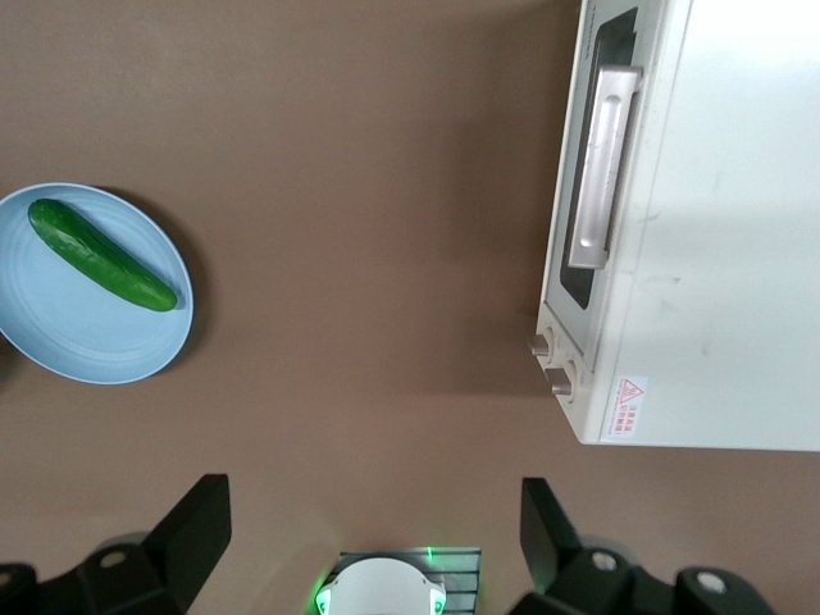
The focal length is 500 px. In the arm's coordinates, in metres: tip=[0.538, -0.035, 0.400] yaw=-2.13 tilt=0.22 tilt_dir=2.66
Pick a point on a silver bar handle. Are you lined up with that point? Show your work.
Silver bar handle: pixel (616, 83)
Where the gripper would land: (399, 230)
Offset right in the image: about 0.145 m
Offset up in the image: about 0.128 m
Image right, in the arm's axes = (cos(yaw), sin(yaw)) = (cos(-2.13), sin(-2.13)) = (-0.531, -0.848)
Image up, in the arm's axes = (-sin(yaw), cos(yaw)) = (0.848, -0.531)
Move = offset right * image right + offset up * image up = 0.145 * (-0.531, -0.848) + 0.128 * (0.848, -0.531) = (0.032, -0.191) m
Goal = tip + move = (0.538, -0.035) + (0.032, -0.191) = (0.570, -0.226) m
Distance to move = sqrt(0.032^2 + (-0.191)^2) = 0.194 m
Lined up (within 0.02 m)? 0.194 >= 0.02, so no
